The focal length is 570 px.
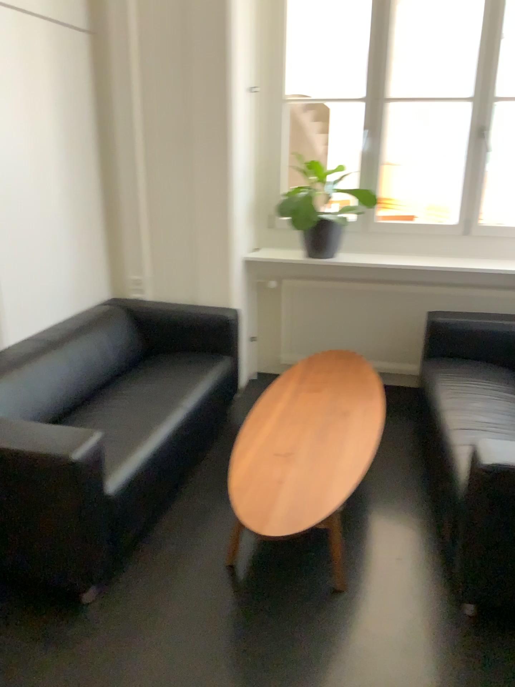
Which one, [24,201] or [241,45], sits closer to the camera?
[24,201]

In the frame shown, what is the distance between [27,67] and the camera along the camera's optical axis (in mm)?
2604

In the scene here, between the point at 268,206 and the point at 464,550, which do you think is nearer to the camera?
the point at 464,550

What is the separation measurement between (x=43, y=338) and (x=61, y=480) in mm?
1130

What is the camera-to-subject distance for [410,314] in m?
3.65

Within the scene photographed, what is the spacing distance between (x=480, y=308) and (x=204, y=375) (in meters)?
1.77

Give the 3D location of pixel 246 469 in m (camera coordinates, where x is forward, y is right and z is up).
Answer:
(2.16, -0.04, -0.50)

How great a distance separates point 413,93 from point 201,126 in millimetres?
1277

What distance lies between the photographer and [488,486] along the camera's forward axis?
2033 mm

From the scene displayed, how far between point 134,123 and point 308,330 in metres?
1.69

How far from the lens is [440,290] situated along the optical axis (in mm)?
3553

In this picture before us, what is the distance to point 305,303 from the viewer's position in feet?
12.5

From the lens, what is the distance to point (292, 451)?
2295mm

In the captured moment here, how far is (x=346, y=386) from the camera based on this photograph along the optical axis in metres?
2.92

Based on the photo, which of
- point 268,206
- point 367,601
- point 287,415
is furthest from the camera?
point 268,206

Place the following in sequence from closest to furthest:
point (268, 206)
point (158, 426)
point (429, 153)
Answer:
1. point (158, 426)
2. point (429, 153)
3. point (268, 206)

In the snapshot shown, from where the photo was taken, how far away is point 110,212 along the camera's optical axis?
11.5 ft

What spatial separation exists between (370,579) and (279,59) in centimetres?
298

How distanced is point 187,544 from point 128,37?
271cm

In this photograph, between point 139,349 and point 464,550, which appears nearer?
point 464,550

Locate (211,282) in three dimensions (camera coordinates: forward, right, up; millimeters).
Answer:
(3553, -276, 336)

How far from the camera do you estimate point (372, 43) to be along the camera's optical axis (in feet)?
11.1

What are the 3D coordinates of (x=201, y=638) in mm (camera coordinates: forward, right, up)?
(1908, -184, -1008)
